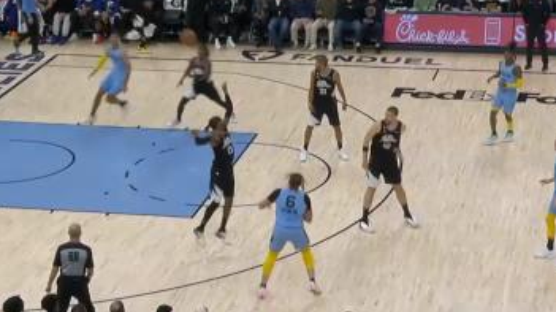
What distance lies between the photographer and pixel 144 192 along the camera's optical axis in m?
22.6

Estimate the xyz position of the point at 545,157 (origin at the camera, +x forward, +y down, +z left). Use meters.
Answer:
(24.11, 0.02, -4.21)

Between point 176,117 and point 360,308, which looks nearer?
point 360,308

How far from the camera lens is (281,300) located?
18.7m

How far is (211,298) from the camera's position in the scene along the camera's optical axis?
18.8 meters

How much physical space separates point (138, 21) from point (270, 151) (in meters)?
8.75

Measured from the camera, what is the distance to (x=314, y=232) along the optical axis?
21.0 m

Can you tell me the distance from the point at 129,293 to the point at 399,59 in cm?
1335

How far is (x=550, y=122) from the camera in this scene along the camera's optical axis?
26132mm

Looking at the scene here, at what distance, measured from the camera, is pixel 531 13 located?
97.2 feet

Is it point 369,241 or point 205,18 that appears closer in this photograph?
point 369,241

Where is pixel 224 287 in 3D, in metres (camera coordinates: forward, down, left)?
(19.08, 1.64, 0.67)

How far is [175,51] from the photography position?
32.0m

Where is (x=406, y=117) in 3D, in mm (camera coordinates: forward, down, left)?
(26540, -660, -2225)

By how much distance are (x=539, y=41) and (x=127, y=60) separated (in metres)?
8.68

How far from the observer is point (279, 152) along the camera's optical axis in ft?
80.7

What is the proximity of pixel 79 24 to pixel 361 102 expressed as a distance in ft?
26.3

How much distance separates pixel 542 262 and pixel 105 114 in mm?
9780

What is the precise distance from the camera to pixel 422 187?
22.8m

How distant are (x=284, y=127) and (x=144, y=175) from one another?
11.3 feet

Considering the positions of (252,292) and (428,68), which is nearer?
(252,292)

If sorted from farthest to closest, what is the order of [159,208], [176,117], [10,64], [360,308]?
1. [10,64]
2. [176,117]
3. [159,208]
4. [360,308]

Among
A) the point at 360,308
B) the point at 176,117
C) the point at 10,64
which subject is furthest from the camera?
the point at 10,64
